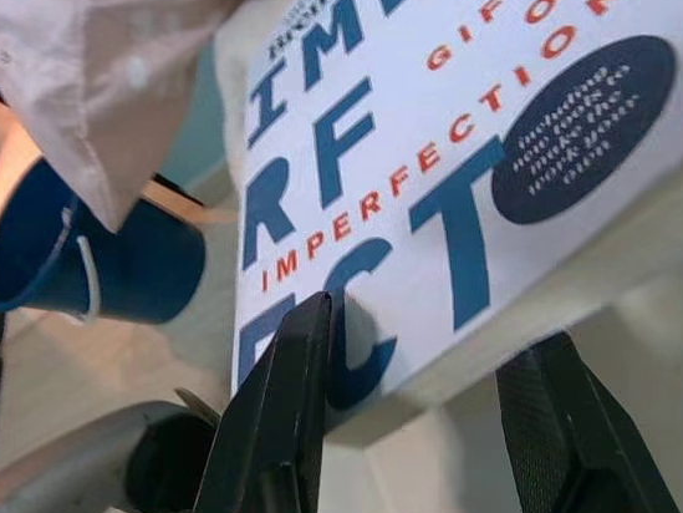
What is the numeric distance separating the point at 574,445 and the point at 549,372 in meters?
0.010

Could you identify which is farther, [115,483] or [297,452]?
[115,483]

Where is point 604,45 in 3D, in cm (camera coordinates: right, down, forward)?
(4.3, -3.4, 7.9)

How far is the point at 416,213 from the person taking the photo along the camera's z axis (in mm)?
103

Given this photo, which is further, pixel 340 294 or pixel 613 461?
pixel 340 294

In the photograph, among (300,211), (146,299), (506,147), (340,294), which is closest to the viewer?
(506,147)

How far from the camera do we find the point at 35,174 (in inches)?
35.68

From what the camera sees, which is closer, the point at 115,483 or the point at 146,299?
the point at 115,483

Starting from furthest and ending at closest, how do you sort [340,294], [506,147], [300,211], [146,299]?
[146,299]
[300,211]
[340,294]
[506,147]

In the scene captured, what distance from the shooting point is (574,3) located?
0.300 ft

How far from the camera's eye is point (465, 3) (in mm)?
123

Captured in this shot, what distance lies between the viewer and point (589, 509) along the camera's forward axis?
68 mm

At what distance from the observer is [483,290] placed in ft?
0.252

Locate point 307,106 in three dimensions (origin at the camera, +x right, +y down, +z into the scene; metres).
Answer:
(-0.011, -0.050, 0.168)

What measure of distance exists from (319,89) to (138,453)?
0.382 metres

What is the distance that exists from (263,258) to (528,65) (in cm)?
8.9

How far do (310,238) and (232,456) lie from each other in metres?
0.074

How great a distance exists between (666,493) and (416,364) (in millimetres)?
38

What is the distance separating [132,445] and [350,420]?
0.405 metres

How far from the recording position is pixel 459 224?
3.50 inches

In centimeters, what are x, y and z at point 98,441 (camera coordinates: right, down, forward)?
(-19.8, 15.1, 42.2)

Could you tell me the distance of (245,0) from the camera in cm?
29.2

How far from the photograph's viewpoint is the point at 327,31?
18.0 cm
